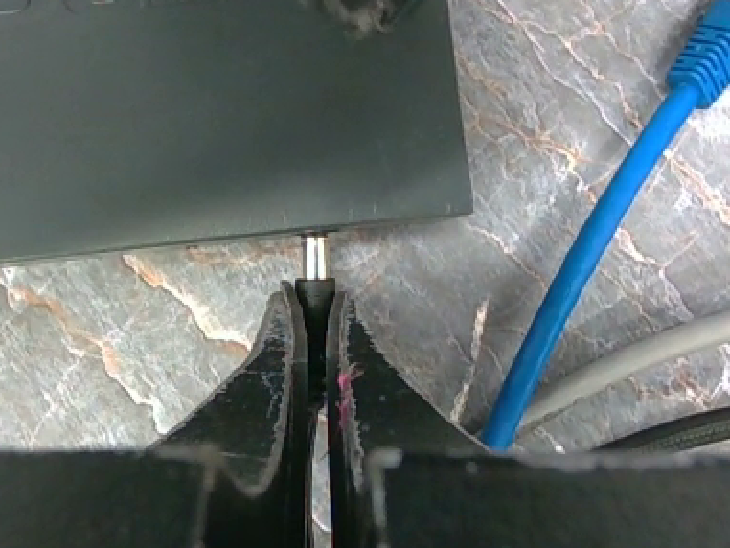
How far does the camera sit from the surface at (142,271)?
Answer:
Roughly 15.6 centimetres.
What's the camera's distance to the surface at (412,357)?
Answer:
Roughly 16.4 centimetres.
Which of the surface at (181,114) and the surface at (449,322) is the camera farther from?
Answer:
The surface at (449,322).
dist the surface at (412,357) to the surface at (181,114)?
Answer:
Roughly 7.1 centimetres.
